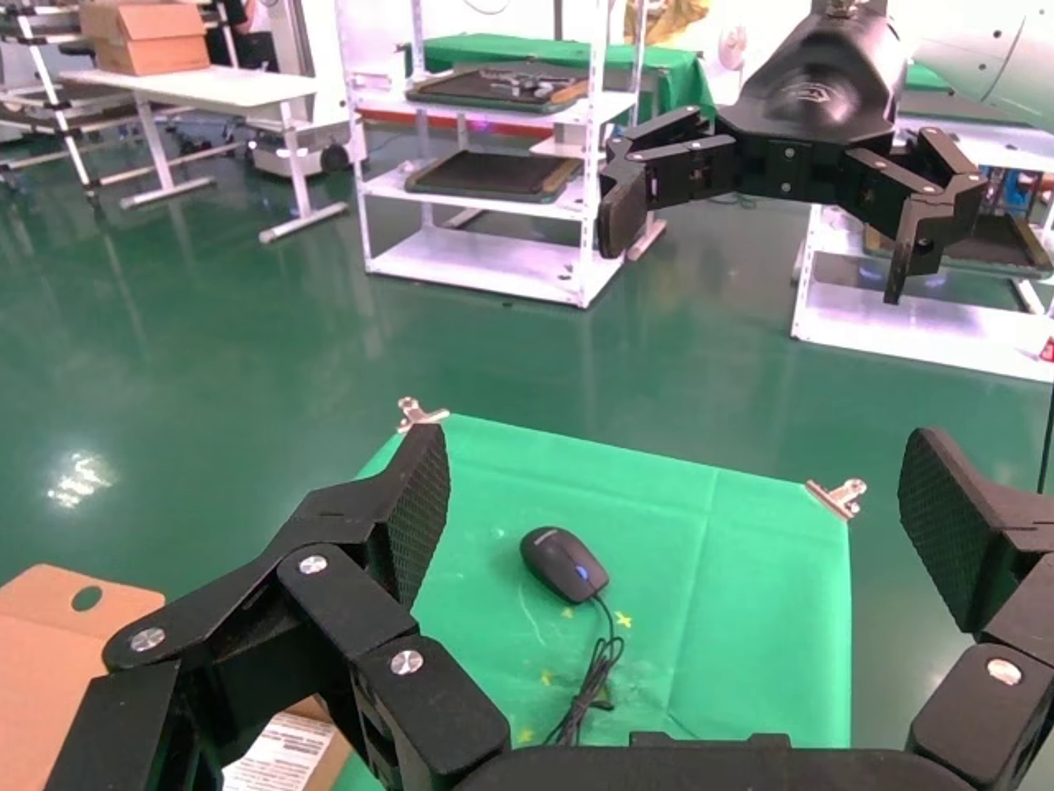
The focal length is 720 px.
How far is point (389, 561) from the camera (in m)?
0.120
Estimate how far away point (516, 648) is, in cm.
64.5
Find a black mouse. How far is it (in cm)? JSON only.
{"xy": [559, 559], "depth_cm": 69.1}
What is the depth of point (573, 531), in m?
0.766
